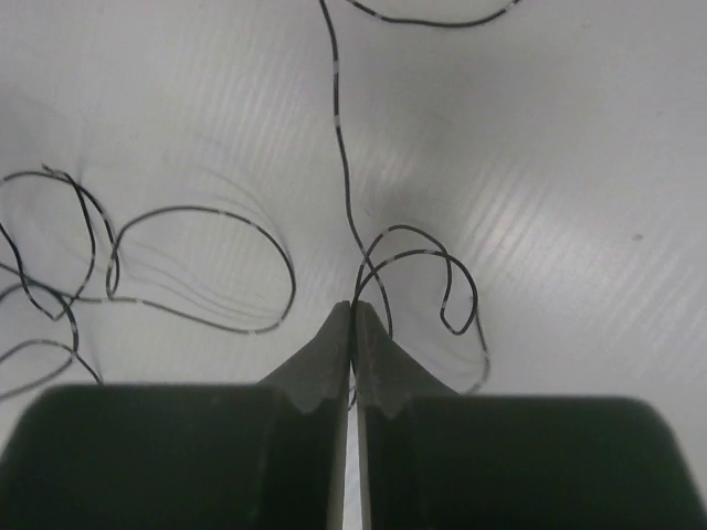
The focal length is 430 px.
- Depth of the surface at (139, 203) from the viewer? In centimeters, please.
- Roughly 18.5 centimeters.
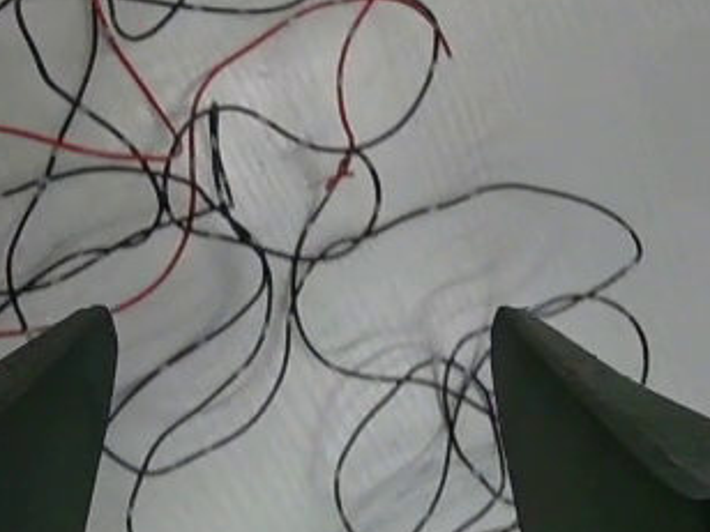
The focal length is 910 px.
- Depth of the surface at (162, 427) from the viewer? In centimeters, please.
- Roughly 26.2 centimeters.
